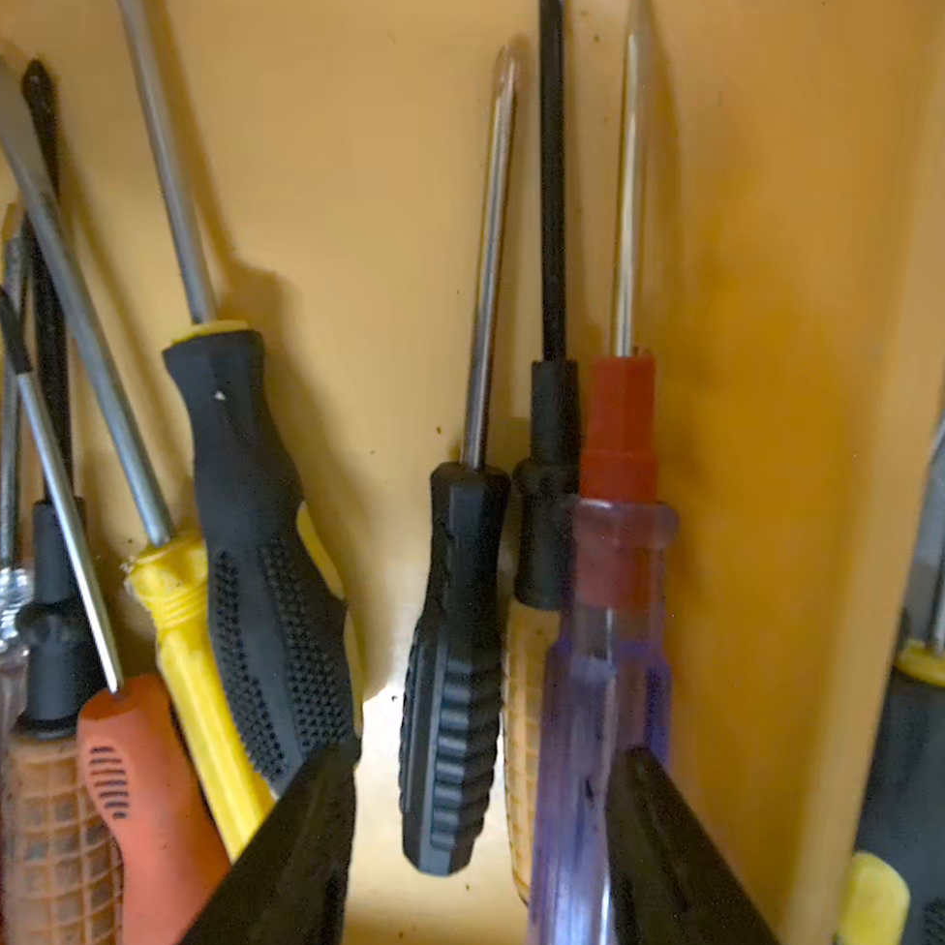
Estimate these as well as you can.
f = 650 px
How far to the left or right of where the gripper is pointing is the yellow end cap @ 871,923? No need to be exact.
7 cm to the right
From where this photo was taken, how far away is the yellow end cap @ 871,923? No need to be exact.
12 cm
What's the along-axis gap between the gripper tips and the screwdriver @ 452,677? No need to be exact.
2 cm
How far do you have to raise or lower the gripper, in its own frame, to point straight at the yellow end cap @ 871,923? No need to be exact.
4 cm down
